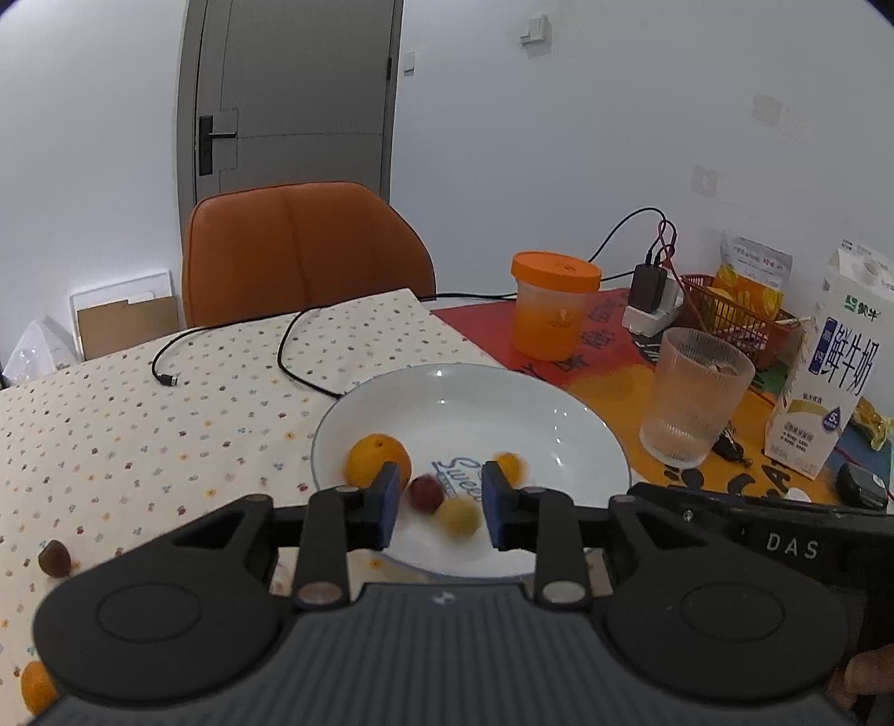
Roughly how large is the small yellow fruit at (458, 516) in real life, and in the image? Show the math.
Physical size ≈ 2.4 cm
Edges: (445, 533), (471, 502)
Size in the image = √((471 - 445)² + (533 - 502)²) = 40 px
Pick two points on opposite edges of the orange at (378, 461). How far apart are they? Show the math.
Physical size ≈ 3.9 cm
Edges: (346, 459), (410, 463)
Size in the image = √((410 - 346)² + (463 - 459)²) = 64 px
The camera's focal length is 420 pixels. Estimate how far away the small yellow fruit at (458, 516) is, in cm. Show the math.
Distance = focal length × physical size / size in the image = 420 × 2.4 / 40 = 25.2 cm
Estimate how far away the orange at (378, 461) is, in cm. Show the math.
Distance = focal length × physical size / size in the image = 420 × 3.9 / 64 = 25.6 cm
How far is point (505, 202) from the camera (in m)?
1.09
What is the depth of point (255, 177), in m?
1.33
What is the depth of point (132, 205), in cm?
111.7
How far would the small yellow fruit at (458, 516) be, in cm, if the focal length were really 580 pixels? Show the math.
Distance = focal length × physical size / size in the image = 580 × 2.4 / 40 = 34.8 cm
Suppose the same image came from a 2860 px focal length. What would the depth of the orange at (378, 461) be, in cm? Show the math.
Distance = focal length × physical size / size in the image = 2860 × 3.9 / 64 = 174.3 cm
